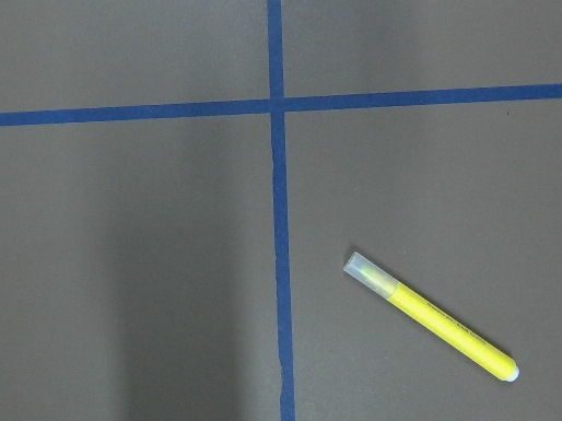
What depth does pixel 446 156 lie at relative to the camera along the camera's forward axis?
0.356m

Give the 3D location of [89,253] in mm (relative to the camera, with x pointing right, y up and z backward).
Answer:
(-140, -31, -366)

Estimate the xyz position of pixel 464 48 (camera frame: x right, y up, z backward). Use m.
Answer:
(0.128, 0.113, -0.354)

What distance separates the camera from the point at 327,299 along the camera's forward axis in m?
0.361

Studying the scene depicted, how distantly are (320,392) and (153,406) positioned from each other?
4.75 inches

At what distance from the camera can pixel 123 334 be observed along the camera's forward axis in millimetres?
366

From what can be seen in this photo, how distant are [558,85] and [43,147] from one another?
0.370m

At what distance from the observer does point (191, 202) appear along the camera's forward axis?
36.3cm

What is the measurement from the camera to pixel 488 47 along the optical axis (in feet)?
1.159

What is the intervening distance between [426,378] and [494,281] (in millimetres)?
82

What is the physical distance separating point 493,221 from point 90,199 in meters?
0.288

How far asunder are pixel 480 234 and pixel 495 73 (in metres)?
0.113

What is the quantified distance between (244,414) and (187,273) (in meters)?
0.108

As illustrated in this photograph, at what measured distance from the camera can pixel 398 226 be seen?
358mm

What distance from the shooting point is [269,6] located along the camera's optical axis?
1.173ft

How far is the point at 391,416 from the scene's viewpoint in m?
0.361

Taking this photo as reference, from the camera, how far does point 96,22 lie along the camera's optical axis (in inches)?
14.25

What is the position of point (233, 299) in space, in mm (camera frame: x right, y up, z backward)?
(-34, -63, -363)
